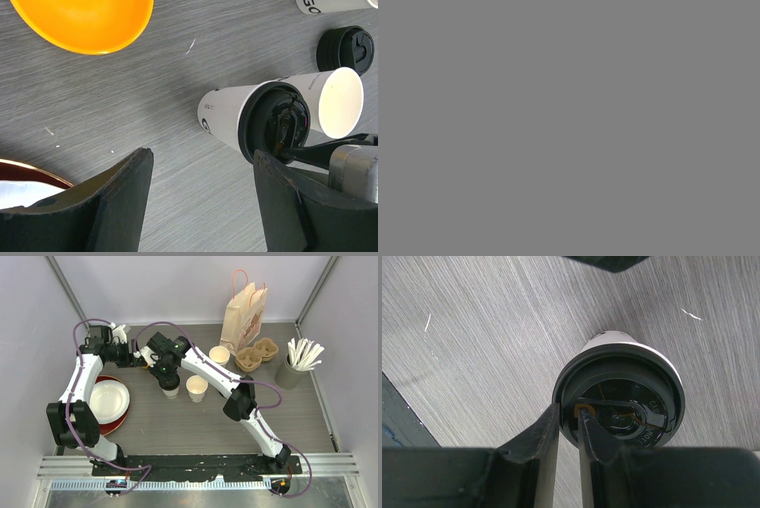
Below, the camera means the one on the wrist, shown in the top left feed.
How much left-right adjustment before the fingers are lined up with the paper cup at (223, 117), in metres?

right 0.020 metres

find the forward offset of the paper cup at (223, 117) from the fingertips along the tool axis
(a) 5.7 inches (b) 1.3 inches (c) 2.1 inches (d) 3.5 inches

(d)

